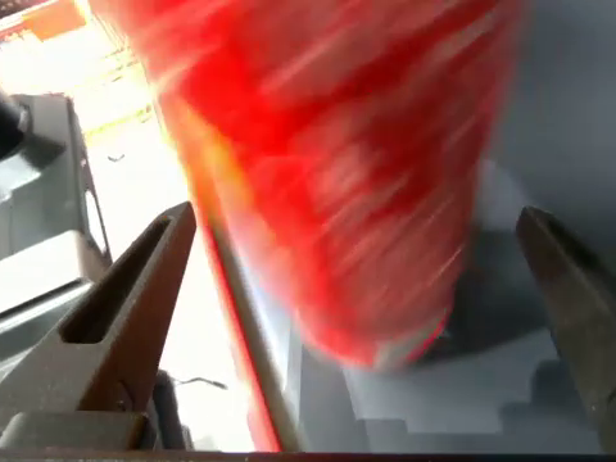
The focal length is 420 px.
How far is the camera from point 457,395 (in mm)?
160

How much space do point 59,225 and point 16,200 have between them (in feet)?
0.186

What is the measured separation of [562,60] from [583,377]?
21.4cm

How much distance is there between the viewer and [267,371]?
7.05 inches

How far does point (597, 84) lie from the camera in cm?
22.0

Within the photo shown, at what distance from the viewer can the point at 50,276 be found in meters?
0.335

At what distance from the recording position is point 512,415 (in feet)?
0.503

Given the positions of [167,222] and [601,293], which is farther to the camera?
[167,222]

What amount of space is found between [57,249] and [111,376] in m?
0.319

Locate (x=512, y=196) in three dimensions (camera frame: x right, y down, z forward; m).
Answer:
(0.099, -0.017, 0.197)

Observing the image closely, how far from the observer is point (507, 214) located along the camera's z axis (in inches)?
7.59

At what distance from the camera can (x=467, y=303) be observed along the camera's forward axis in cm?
17.7

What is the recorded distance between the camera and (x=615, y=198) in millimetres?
187

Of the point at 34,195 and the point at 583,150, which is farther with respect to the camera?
the point at 34,195

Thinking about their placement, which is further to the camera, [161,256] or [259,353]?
[259,353]

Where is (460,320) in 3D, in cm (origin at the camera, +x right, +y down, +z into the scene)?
(6.5, 3.8, 17.4)

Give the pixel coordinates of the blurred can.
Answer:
(331, 167)

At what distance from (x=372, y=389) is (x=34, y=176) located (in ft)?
1.214
